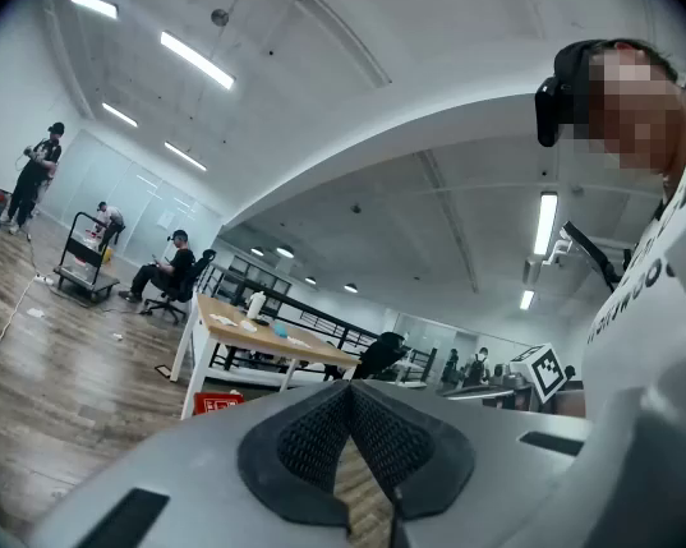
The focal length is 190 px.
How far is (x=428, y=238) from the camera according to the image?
3.832 metres

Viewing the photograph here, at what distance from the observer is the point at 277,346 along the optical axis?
974 millimetres

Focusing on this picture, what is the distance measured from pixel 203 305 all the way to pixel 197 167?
19.163ft

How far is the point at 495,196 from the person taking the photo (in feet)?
7.501

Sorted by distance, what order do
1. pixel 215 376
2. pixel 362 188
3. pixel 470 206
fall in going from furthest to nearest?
1. pixel 362 188
2. pixel 470 206
3. pixel 215 376

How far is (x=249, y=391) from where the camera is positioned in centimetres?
157.9

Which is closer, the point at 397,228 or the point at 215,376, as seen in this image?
the point at 215,376

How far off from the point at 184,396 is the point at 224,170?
18.784ft

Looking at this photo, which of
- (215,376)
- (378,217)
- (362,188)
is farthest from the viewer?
(378,217)

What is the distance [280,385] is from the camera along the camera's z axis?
189.1cm

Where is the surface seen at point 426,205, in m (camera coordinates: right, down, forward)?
(1.412, -1.197, 3.081)

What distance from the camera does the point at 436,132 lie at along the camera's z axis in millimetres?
933

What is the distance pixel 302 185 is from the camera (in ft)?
6.640

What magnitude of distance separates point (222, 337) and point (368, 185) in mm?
3301

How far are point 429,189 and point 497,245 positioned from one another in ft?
5.823

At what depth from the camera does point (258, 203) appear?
116.03 inches

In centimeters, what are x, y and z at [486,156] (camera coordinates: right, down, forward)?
(174.7, -148.3, 186.9)

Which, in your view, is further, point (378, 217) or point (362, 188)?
point (378, 217)

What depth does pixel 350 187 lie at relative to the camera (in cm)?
350.3

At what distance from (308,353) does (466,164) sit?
286.8cm

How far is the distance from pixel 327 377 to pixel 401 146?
2.780m

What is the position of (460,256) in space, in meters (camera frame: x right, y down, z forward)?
(2.558, -0.417, 3.830)

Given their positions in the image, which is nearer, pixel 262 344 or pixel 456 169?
pixel 262 344
